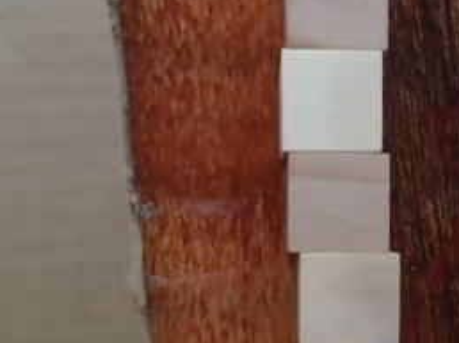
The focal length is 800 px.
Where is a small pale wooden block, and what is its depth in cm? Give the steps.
Pixel: (349, 281)
Edge pixels: (299, 303), (399, 303)
Size in the image = 399 - 299 = 100 px
True size ~ 2.9 cm
Distance from the camera = focal length * true size / size in the image = 800 * 2.9 / 100 = 23.2 cm
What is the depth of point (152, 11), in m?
0.256
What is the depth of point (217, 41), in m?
0.258
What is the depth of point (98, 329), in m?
0.252
